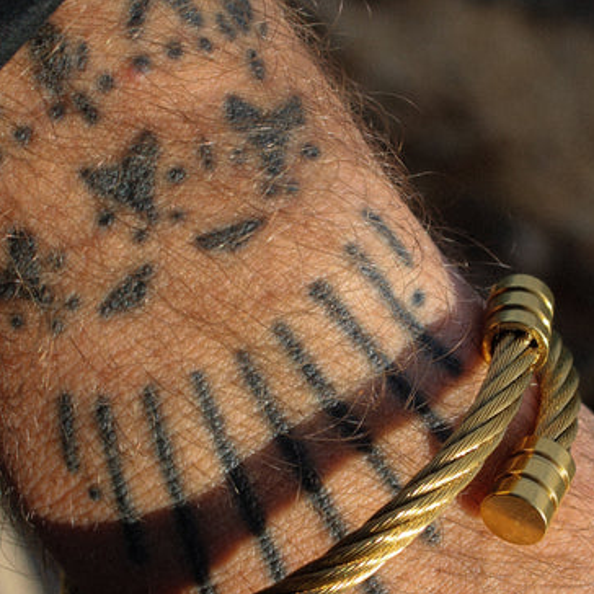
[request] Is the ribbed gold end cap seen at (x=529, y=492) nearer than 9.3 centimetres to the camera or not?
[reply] no
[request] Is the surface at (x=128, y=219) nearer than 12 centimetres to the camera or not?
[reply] no
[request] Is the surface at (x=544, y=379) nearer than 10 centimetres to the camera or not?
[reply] no
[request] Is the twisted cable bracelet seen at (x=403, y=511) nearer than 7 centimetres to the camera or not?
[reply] no
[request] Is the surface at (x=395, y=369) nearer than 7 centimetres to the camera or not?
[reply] no
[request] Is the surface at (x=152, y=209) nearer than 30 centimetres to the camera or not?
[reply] yes
